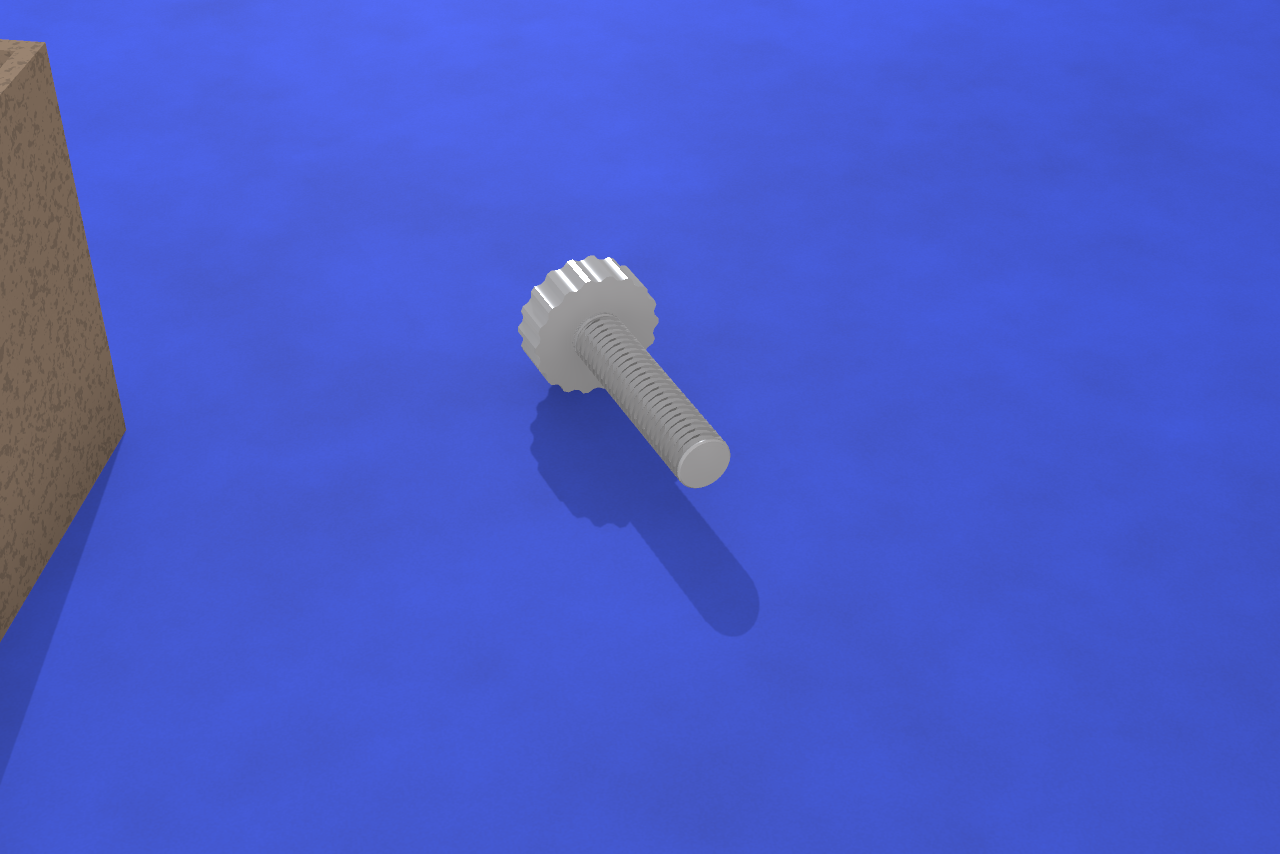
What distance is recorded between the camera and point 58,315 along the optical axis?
0.51 m

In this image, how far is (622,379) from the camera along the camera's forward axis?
1.766 ft

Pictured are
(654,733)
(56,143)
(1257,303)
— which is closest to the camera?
(654,733)

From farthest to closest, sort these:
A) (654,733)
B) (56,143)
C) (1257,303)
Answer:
(1257,303) → (56,143) → (654,733)

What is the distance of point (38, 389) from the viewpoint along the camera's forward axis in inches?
19.74

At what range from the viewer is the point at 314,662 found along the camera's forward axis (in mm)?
487

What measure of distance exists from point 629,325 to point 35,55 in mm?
177

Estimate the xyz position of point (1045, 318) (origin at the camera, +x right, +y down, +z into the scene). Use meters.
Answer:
(0.122, -0.033, 0.601)

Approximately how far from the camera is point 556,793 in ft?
1.49

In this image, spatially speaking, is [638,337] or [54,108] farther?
[638,337]

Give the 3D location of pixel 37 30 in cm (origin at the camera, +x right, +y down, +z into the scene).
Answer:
(-22.9, -15.1, 75.8)

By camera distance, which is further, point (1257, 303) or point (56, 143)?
point (1257, 303)

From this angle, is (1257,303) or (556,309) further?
(1257,303)

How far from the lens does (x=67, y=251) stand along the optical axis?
0.51 m

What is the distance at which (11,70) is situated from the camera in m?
0.48

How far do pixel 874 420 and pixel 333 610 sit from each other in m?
0.16

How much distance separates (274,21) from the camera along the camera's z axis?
762 millimetres

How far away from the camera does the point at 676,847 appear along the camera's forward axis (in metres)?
0.44

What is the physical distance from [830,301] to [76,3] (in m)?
0.35

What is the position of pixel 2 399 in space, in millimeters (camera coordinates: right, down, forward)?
(-154, -7, 482)

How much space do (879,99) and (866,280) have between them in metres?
0.12

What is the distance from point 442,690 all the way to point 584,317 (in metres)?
0.13

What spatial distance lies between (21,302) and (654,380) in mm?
163
